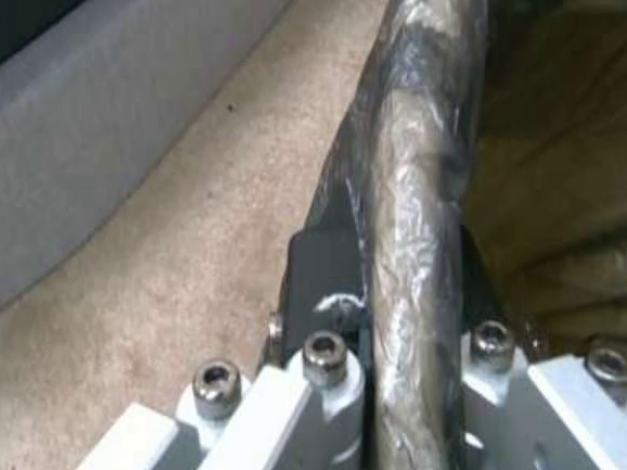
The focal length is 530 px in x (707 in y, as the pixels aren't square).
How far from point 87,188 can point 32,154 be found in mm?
82

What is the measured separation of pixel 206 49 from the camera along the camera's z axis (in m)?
0.666

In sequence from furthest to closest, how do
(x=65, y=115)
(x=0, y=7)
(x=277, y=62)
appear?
1. (x=277, y=62)
2. (x=65, y=115)
3. (x=0, y=7)

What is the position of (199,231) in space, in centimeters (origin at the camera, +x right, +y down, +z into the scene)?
(-13.1, -0.2, 61.2)

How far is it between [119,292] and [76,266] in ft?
0.196

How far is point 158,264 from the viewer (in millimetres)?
591

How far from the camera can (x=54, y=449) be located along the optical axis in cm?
48.9

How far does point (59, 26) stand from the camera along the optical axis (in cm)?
49.5

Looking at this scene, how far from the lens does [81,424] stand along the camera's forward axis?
50.2 cm

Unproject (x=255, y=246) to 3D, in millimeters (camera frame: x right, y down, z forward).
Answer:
(-64, 11, 600)

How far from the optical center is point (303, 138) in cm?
68.4

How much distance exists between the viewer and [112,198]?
0.611 metres

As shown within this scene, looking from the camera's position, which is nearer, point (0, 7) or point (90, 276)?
point (0, 7)

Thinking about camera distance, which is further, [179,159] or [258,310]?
[179,159]

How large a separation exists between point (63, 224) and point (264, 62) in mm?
330

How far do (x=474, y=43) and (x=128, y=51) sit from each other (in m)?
0.498

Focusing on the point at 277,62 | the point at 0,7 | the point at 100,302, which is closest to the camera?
the point at 0,7

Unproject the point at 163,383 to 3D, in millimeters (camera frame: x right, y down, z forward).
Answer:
(-147, 111, 521)

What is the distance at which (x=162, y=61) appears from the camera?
0.603m

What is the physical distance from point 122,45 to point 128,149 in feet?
0.322

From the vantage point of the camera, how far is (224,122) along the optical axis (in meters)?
0.701

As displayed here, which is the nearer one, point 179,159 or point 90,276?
point 90,276

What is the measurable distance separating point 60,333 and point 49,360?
2.4 cm
